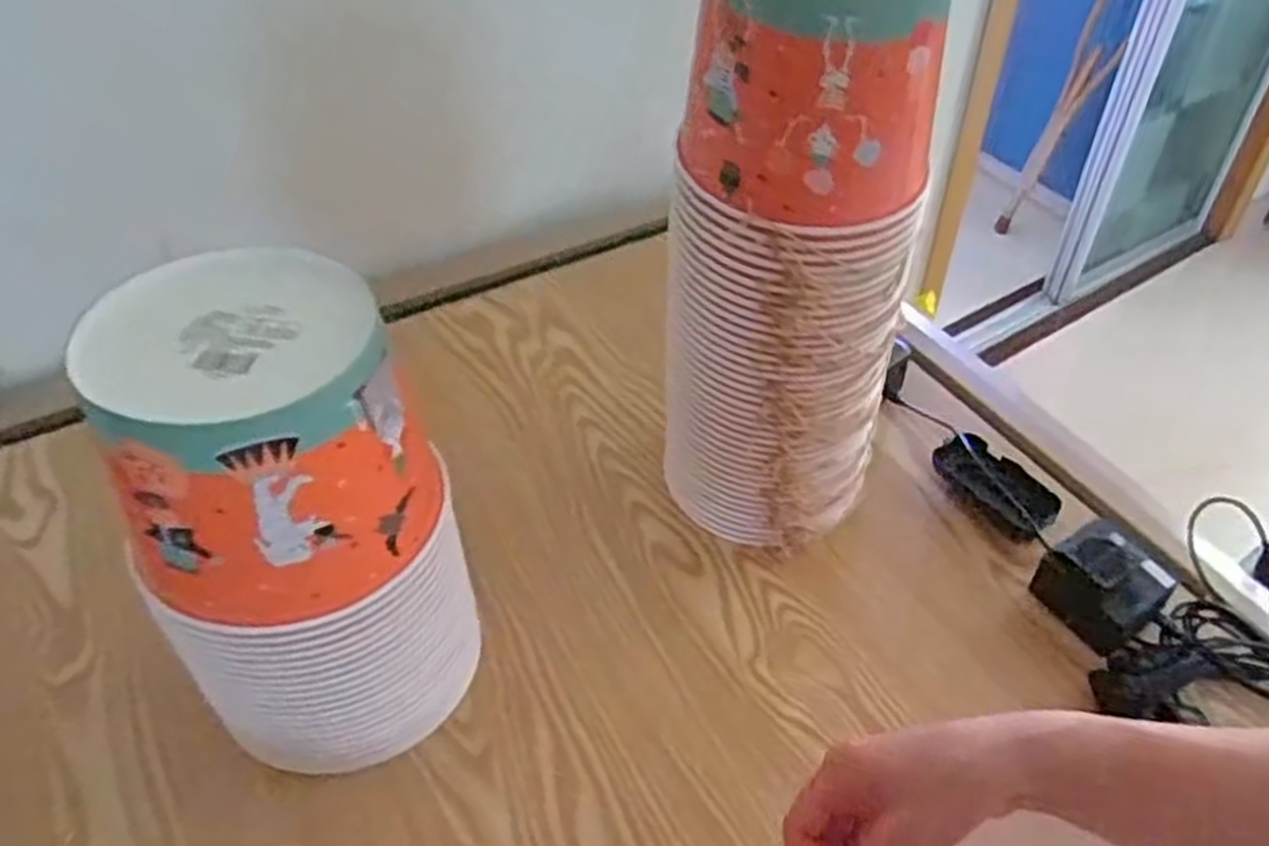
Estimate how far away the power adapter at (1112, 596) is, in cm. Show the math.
Opposite edges: (1056, 544), (1146, 627)
Real size ≈ 9.2 cm
Apparent size = √((1146 - 1056)² + (627 - 544)²) = 122 px
Focal length ≈ 940 px
Distance from the camera = focal length · real size / apparent size = 940 · 9.2 / 122 = 70.9 cm
